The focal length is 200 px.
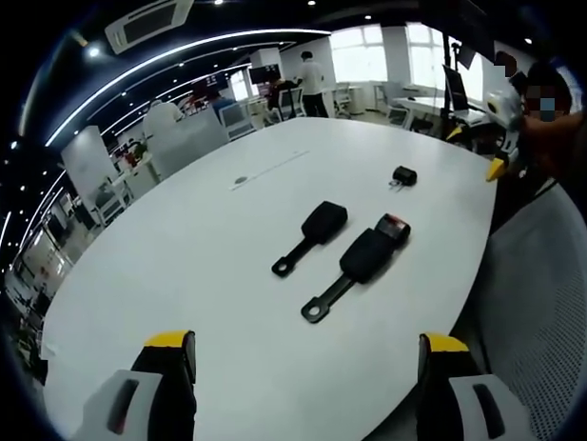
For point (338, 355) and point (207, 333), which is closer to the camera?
point (338, 355)

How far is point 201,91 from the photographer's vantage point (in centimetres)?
364.2

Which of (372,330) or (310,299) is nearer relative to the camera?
(372,330)

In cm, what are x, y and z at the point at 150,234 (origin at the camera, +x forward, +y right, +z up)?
(46.7, -40.4, -3.1)

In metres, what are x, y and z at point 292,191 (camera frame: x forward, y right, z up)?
(0.449, -0.002, 0.064)

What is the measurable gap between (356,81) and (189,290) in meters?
4.699

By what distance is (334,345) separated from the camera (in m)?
0.195

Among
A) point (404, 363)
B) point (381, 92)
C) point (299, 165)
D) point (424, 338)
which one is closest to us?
point (424, 338)

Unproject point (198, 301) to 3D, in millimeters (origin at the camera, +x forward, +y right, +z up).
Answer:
(277, -153, -125)

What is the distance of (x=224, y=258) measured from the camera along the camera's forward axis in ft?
1.104

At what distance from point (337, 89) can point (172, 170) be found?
12.323 ft

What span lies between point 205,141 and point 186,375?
1.203 meters

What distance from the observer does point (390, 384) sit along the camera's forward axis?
14.3cm

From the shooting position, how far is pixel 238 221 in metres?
0.410

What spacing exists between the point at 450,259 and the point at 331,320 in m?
0.205

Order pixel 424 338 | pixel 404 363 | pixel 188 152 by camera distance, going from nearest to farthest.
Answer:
1. pixel 424 338
2. pixel 404 363
3. pixel 188 152

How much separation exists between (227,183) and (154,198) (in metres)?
0.375

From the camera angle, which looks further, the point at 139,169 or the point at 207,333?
the point at 139,169

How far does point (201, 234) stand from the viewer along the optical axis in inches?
15.96

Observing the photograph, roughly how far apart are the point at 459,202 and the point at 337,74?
15.457 feet

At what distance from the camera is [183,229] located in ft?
1.449

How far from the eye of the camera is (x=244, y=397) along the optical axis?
0.526 feet

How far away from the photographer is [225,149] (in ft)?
2.887
